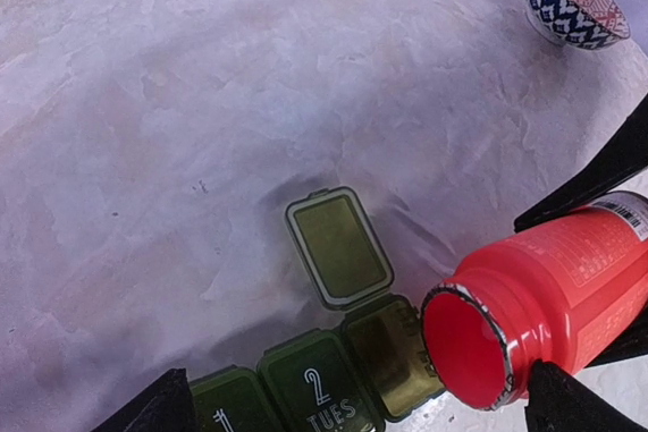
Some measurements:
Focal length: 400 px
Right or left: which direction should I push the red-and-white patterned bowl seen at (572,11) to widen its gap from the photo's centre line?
right
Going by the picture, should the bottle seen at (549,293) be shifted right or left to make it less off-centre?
left
